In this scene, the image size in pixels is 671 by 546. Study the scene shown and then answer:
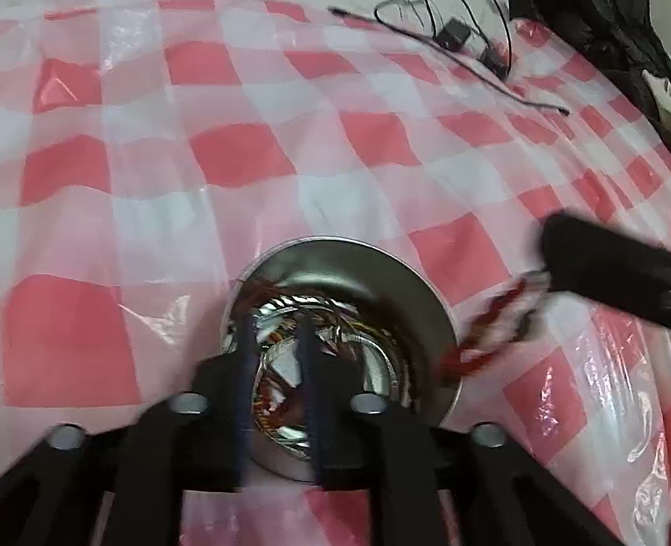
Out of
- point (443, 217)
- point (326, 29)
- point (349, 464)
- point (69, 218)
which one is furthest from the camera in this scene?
point (326, 29)

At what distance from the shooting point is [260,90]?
0.283 meters

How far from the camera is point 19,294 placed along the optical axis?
12.2cm

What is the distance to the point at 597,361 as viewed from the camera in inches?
8.95

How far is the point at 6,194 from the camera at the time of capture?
157 mm

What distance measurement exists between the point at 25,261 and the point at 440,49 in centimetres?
51.4

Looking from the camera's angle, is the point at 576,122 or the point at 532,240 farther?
the point at 576,122

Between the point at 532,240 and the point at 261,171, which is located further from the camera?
the point at 532,240

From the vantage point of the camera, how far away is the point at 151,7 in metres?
0.274

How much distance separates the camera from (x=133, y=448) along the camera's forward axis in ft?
0.205

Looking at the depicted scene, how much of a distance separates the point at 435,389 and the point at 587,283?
0.321ft

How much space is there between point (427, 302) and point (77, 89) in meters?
0.278

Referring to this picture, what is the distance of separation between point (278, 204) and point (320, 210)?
25 millimetres

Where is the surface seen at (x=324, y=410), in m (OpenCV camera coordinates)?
(-0.002, 0.030, 0.085)

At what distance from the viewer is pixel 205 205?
0.205 m

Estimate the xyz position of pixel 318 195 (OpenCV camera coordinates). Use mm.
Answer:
(-10, -46, 237)

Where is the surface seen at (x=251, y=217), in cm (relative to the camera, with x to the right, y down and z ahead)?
(-4.5, -3.0, 21.2)

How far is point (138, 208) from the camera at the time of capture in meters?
0.188

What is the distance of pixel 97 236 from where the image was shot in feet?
0.530

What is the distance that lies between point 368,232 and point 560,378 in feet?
0.491

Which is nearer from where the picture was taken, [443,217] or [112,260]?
[112,260]

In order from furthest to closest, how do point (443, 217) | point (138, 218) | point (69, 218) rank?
point (443, 217)
point (138, 218)
point (69, 218)

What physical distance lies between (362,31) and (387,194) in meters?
0.264
